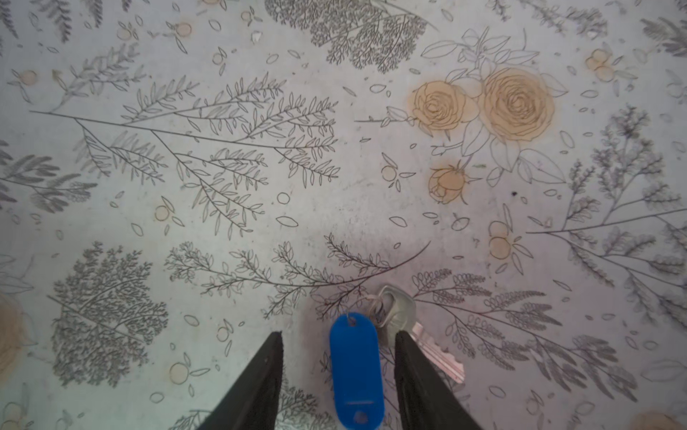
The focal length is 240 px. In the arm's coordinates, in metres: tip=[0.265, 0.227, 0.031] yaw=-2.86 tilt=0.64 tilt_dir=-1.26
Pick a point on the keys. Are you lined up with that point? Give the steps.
Keys: pixel (355, 368)
Where the gripper would land if it went straight down: (337, 333)
Gap right in the image ≈ 0.008 m
Gap up in the image ≈ -0.014 m
Image right, in the arm's axes = (cos(yaw), sin(yaw)) = (cos(-2.86), sin(-2.86)) = (-0.961, -0.278)
Image up, in the arm's axes = (-sin(yaw), cos(yaw)) = (0.278, -0.961)
Move = gap right × image right + gap up × image up = 0.008 × (-0.961, -0.278) + (-0.014) × (0.278, -0.961) = (-0.012, 0.011) m
Target = tip + move = (0.265, 0.227) + (-0.012, 0.011) = (0.253, 0.238) m
Distance to move = √((-0.012)² + 0.011²) = 0.016 m
Lined up (within 0.02 m)? 0.016 < 0.02, so yes
